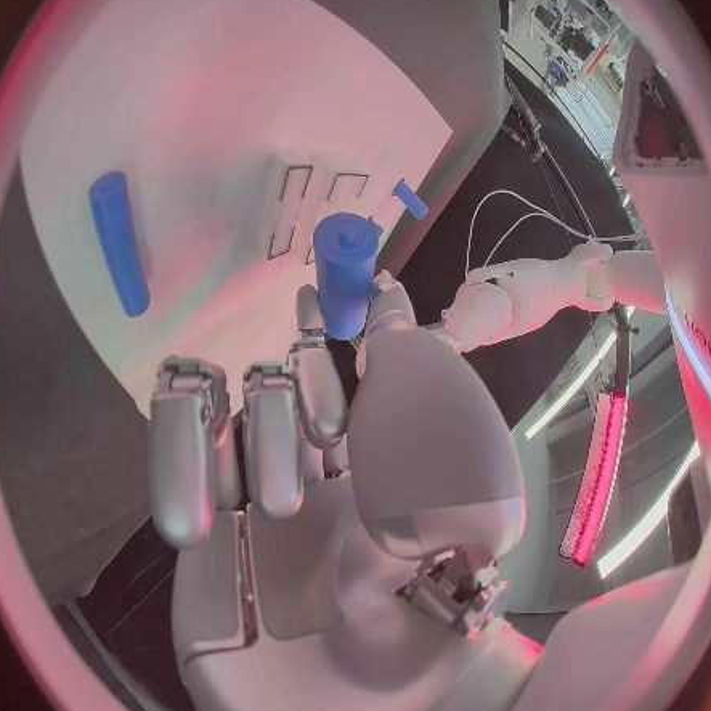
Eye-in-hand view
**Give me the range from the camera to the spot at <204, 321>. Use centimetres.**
About 13.3 cm from the camera.

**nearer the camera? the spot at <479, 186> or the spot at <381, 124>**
Looks like the spot at <381, 124>.

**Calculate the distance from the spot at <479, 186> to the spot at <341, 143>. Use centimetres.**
Around 65.5 cm, point to point.

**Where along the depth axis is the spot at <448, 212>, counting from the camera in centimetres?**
Depth: 61.5 cm.

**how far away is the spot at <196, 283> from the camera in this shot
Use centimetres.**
The depth is 10.5 cm.

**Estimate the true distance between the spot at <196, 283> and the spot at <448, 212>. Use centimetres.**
I get 73.4 cm.

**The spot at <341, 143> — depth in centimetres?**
Looks like 11.7 cm.

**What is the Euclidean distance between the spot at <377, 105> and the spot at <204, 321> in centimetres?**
About 17.4 cm.

